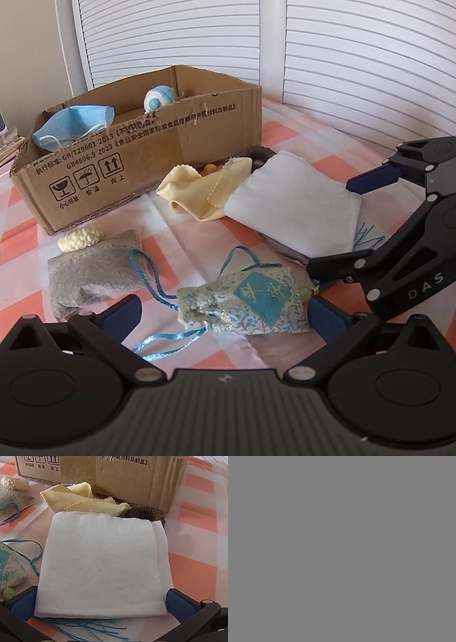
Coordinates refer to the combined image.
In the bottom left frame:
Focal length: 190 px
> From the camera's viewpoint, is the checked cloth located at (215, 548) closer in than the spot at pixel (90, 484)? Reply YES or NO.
YES
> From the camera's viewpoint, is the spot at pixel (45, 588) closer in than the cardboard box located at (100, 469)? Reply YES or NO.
YES
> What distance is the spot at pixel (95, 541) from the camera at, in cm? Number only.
15.6
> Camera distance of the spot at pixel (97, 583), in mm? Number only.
137
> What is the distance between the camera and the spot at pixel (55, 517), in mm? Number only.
167
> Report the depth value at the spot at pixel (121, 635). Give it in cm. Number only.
13.2
